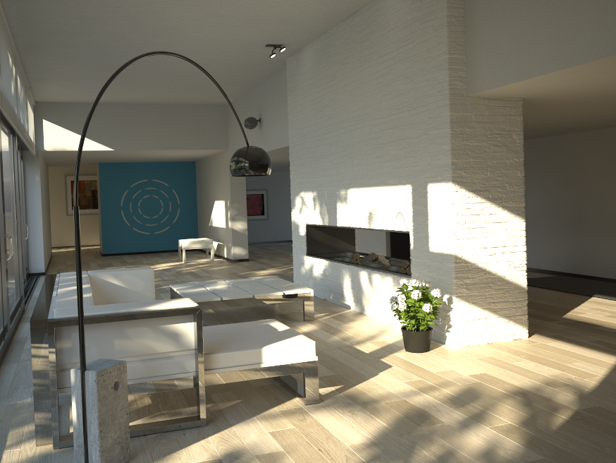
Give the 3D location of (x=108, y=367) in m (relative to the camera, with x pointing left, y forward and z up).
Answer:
(0.90, 2.81, -0.61)

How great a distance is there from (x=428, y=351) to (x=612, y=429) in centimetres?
175

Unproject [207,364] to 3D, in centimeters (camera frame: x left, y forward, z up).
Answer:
(55, 345, -73)

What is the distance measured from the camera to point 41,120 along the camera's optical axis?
427 inches

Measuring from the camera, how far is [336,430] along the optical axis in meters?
3.26

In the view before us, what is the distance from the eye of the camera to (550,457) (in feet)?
9.47

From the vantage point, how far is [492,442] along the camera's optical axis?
10.1 ft

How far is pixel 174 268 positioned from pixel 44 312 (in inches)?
320

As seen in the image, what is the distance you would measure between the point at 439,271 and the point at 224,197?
26.4 feet

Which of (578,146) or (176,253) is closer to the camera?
(578,146)

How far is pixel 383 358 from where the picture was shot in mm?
4663

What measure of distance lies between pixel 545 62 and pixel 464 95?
0.87 m

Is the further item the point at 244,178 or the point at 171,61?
the point at 244,178

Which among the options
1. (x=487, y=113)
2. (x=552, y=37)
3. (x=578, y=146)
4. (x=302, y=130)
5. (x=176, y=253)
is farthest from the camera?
(x=176, y=253)

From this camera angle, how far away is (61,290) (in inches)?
162

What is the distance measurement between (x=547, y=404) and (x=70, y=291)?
9.83 ft

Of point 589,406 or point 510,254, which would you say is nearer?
point 589,406

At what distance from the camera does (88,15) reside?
598cm

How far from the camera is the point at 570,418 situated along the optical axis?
335 cm

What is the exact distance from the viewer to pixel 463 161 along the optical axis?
193 inches

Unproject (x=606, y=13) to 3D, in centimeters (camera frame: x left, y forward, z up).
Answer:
(-171, 361, 125)

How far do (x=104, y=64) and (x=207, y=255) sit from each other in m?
5.65

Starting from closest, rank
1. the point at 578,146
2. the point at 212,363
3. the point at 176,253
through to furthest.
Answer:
the point at 212,363 < the point at 578,146 < the point at 176,253
